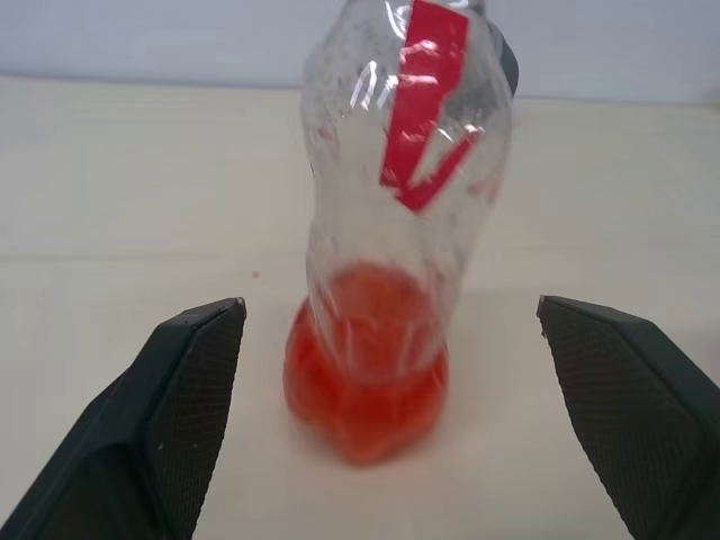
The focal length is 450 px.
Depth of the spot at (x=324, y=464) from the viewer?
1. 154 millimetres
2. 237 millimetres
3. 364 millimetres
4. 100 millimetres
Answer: 1
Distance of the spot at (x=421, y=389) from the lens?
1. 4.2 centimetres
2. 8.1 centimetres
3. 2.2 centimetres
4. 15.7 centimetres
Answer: 4
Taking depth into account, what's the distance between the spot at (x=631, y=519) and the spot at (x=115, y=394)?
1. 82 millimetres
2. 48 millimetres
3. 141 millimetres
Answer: 1
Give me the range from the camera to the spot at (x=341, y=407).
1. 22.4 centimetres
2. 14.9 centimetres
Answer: 2
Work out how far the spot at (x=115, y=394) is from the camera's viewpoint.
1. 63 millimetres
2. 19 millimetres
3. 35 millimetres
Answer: 1
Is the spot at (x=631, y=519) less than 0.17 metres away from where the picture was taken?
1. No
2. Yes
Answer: 2
